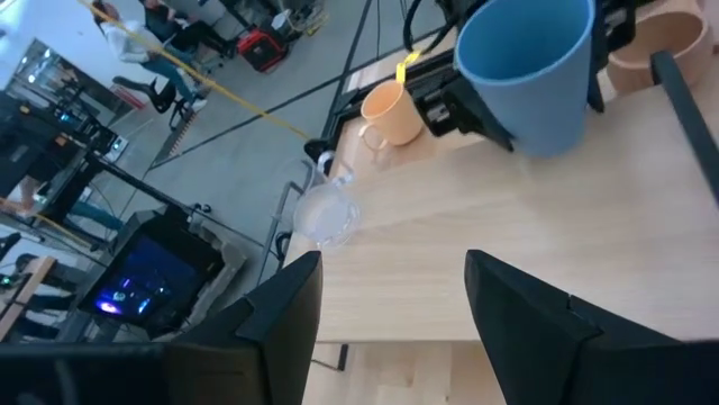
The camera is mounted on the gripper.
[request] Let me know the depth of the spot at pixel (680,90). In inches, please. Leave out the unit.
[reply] 9.4
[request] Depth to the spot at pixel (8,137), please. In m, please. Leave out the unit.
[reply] 2.044
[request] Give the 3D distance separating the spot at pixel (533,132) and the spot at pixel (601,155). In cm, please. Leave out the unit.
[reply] 7.5
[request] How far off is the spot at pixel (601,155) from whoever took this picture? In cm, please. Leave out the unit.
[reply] 28.4
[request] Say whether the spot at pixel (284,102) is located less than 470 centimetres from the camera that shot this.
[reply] Yep
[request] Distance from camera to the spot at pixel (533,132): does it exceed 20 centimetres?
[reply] Yep
